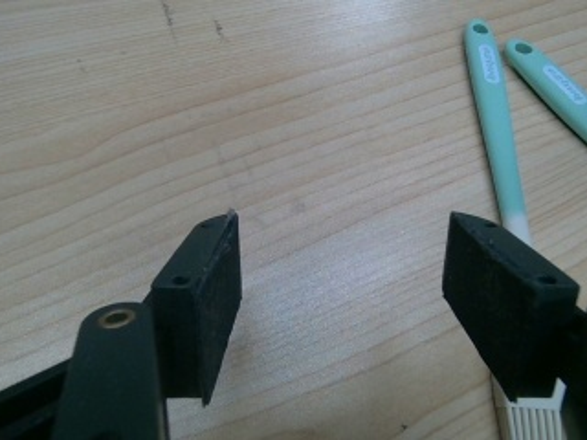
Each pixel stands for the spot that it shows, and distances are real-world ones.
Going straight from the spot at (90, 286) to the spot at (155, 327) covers 3.0in.
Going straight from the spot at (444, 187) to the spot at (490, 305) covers 3.2in.
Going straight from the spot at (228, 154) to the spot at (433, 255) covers 3.4in.
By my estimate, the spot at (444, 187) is 6.1in from the camera.
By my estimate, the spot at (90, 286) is 5.2in from the camera.
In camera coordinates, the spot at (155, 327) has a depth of 2.7in.
